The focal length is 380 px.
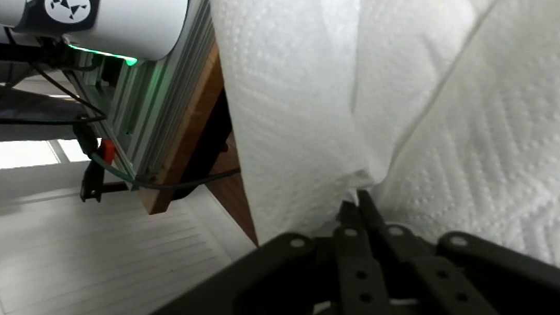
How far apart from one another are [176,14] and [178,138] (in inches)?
6.03

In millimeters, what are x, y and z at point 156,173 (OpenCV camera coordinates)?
(-178, 23, 551)

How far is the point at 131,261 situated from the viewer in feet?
4.443

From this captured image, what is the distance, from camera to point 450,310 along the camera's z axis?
0.270 ft

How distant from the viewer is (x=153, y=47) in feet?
1.506

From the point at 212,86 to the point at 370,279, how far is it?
1.321ft

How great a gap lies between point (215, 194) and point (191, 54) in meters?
1.409

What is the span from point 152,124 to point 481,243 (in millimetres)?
469

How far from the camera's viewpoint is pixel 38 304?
3.691 feet

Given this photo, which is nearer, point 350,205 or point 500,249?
point 500,249

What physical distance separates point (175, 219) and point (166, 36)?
126.0cm

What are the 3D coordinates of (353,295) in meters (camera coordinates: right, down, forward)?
(0.017, 0.032, 0.088)

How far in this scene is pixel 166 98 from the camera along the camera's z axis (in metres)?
0.492

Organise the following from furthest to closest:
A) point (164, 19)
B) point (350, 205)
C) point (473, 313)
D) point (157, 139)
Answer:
point (157, 139) > point (164, 19) > point (350, 205) > point (473, 313)

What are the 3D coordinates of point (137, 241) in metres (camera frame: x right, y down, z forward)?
(-0.543, 0.320, 1.449)

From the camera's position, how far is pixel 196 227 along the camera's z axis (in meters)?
1.595

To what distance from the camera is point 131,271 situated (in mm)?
1312

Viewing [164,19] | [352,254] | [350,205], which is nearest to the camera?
[352,254]

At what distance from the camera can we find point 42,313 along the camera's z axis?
1.105m

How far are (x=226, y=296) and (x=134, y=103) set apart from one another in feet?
1.720

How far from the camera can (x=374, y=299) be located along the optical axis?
8.7 centimetres

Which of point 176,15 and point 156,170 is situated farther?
point 156,170
